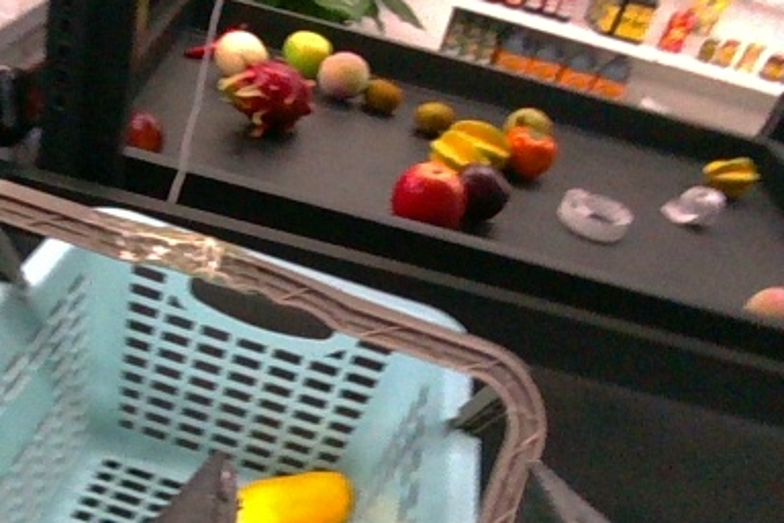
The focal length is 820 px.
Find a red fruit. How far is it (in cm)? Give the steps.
Pixel: (427, 193)
Endpoints: (396, 185), (466, 200)
Size in the image = sqrt((466 - 396)**2 + (200 - 185)**2) = 72 px
Real size ~ 9.4 cm
Distance from the camera = focal length * real size / size in the image = 820 * 9.4 / 72 = 107.1 cm
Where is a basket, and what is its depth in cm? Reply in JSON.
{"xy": [56, 413], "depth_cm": 56.1}
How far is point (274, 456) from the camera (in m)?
0.638
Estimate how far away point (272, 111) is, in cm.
119.1
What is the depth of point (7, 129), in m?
0.842
